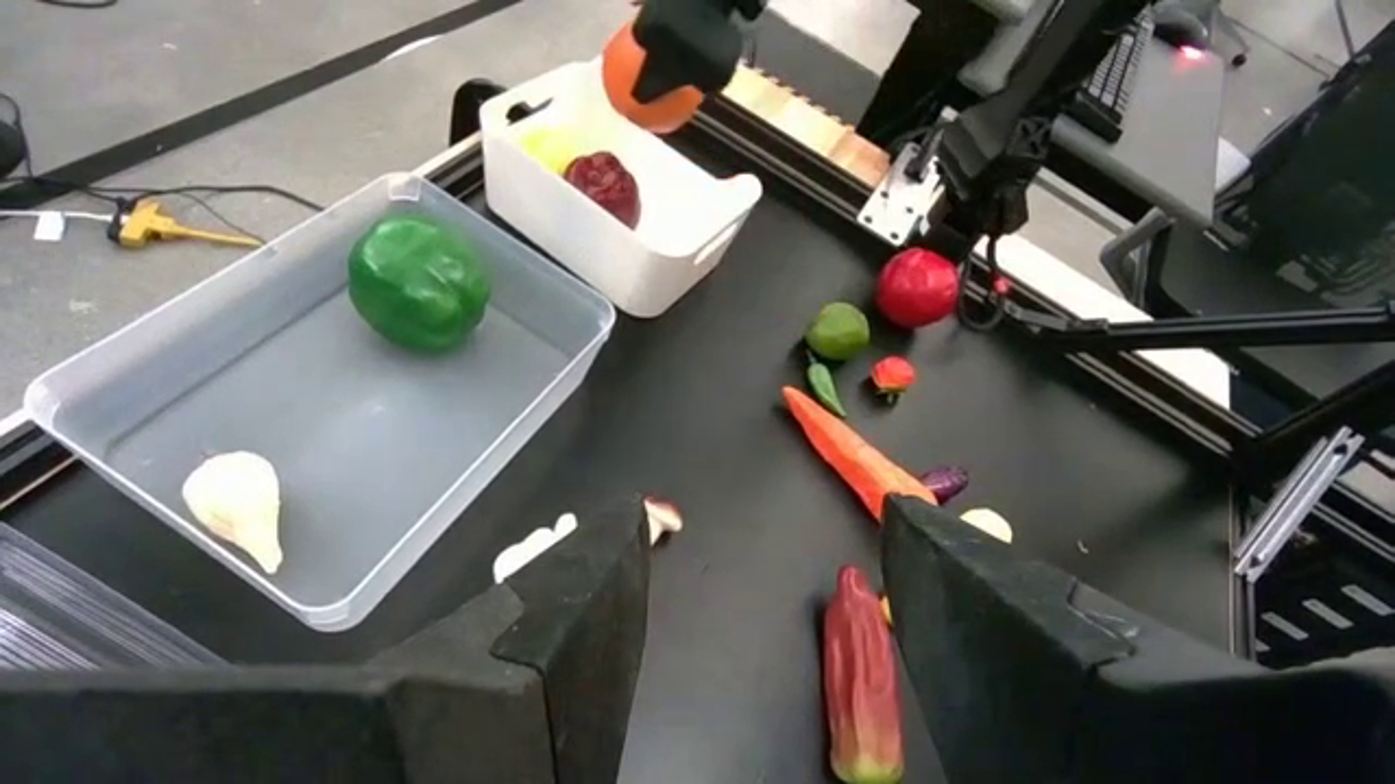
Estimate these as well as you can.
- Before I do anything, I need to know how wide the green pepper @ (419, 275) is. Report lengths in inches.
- Maybe 3.3 inches.
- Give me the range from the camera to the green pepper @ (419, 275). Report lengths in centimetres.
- Depth: 43.4 centimetres.
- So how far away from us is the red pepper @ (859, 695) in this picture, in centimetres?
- 40.7 centimetres, roughly.
